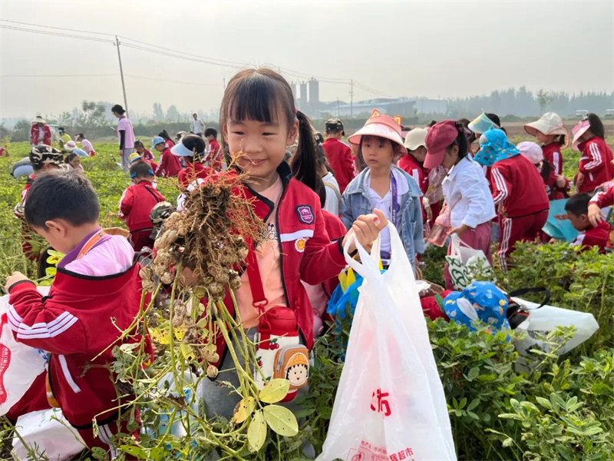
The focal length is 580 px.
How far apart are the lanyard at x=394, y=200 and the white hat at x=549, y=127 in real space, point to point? 2.07 m.
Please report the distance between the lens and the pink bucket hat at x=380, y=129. 2.47 m.
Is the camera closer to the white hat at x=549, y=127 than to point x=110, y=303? No.
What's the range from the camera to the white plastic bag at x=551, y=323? 2.15 m.
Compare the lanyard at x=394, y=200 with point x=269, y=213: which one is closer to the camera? Point x=269, y=213.
